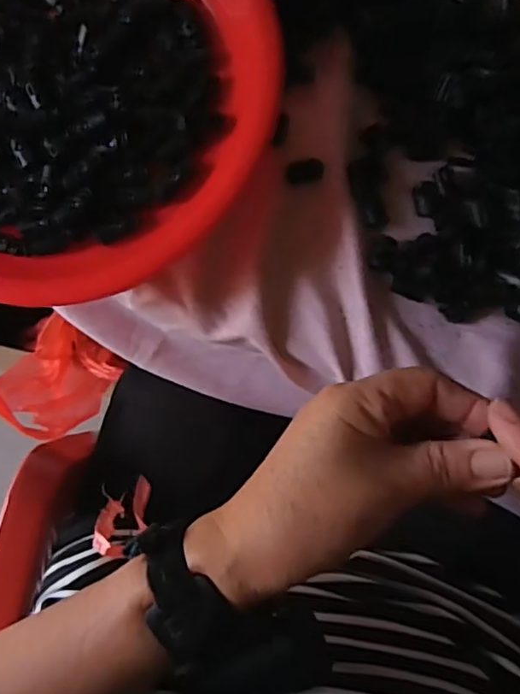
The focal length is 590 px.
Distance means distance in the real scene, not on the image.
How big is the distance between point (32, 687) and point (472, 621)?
0.264 metres

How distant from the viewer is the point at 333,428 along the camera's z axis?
0.884ft

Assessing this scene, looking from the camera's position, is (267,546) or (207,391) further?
(207,391)

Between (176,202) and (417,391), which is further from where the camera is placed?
(176,202)

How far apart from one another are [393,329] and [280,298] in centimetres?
6.8

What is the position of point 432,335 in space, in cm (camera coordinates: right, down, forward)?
(9.8, -0.7, 37.5)

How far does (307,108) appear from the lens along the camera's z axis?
0.386 meters

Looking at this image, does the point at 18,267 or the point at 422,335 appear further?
the point at 422,335

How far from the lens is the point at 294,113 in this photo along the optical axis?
1.270ft

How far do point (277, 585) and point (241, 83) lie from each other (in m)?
0.273

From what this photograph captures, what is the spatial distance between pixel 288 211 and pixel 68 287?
14.5 centimetres

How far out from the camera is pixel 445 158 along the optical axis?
1.263 feet

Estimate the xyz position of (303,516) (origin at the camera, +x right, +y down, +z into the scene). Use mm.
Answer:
(16, 71, 257)

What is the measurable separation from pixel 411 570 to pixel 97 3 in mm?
403

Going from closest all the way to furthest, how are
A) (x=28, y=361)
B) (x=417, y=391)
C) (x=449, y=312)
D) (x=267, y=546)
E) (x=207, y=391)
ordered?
(x=267, y=546)
(x=417, y=391)
(x=449, y=312)
(x=207, y=391)
(x=28, y=361)

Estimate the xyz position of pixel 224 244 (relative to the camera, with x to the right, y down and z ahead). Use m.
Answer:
(-0.024, -0.063, 0.366)

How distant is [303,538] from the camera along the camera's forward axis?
0.838ft

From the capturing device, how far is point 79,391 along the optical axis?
64.3 cm

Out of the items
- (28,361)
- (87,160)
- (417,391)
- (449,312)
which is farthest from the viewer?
(28,361)

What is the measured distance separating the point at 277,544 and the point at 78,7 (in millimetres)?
333

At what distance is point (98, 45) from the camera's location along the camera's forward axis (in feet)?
1.136

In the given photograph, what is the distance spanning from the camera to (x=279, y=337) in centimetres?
36.9

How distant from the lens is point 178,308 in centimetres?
36.9
